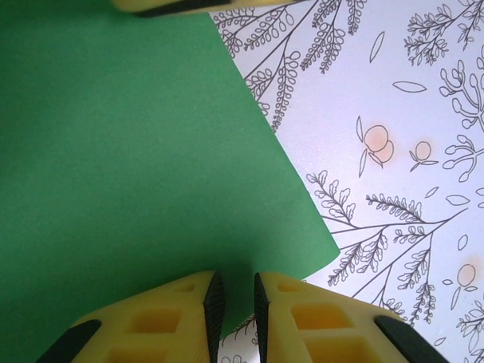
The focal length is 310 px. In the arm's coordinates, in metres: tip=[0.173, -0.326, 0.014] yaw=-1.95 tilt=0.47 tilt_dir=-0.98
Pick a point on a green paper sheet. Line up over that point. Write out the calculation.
Green paper sheet: pixel (118, 163)
Spot straight below the gripper: (236, 284)
Gap right in the picture: about -0.033 m
Gap up in the picture: about 0.039 m
Picture right, in the arm's axes = (cos(yaw), sin(yaw)) = (cos(-1.95), sin(-1.95)) = (-0.370, -0.929)
Picture up, in the arm's axes = (-sin(yaw), cos(yaw)) = (0.929, -0.370)
Move = gap right * picture right + gap up * picture up = -0.033 * (-0.370, -0.929) + 0.039 * (0.929, -0.370) = (0.048, 0.016) m
New position = tip + move = (0.173, -0.326) + (0.048, 0.016) = (0.221, -0.310) m
Distance to move = sqrt(0.048^2 + 0.016^2) = 0.051 m
Lined up before the move (within 0.02 m)? 0.051 >= 0.02, so no
